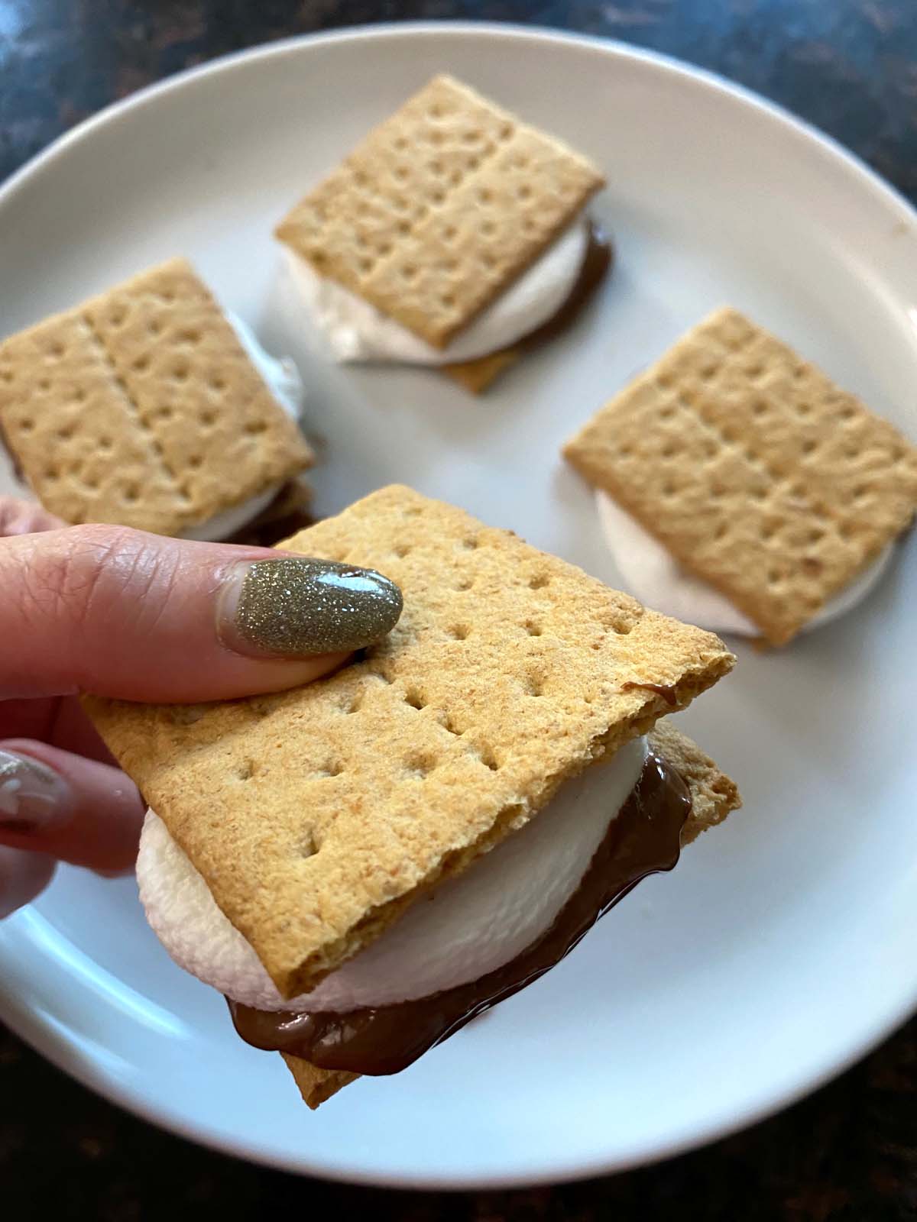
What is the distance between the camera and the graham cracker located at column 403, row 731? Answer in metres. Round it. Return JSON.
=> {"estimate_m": 0.16}
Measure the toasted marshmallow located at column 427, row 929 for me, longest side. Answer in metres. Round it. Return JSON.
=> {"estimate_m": 0.05}
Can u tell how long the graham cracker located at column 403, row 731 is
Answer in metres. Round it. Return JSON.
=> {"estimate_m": 0.06}
